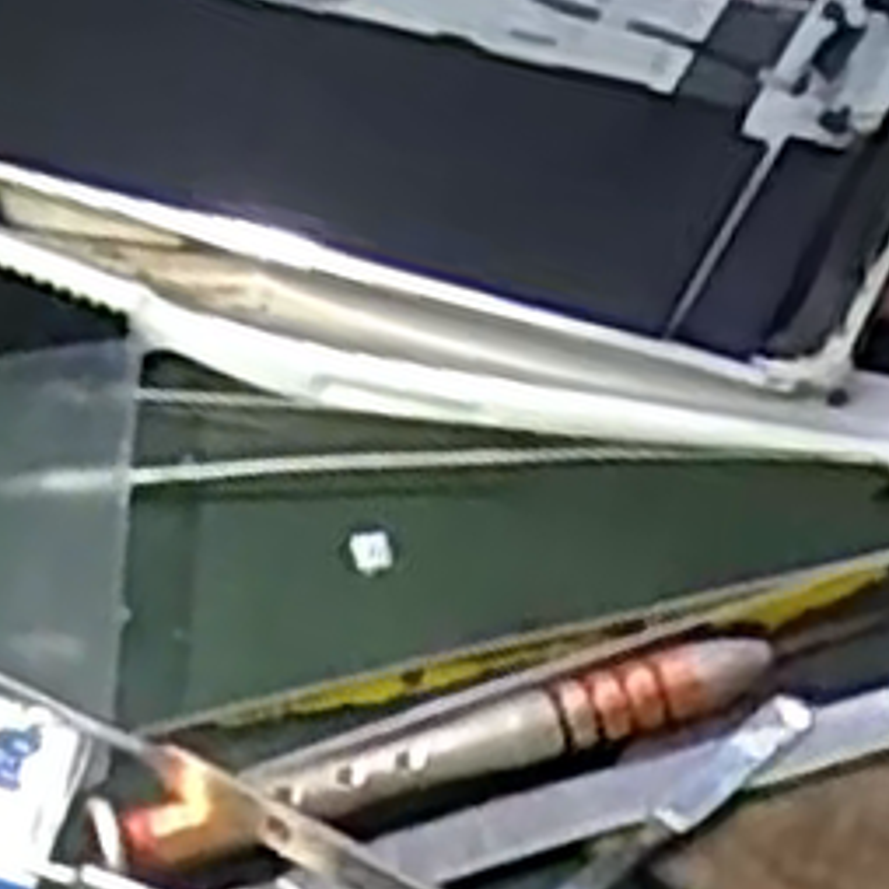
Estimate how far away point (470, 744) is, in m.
0.307
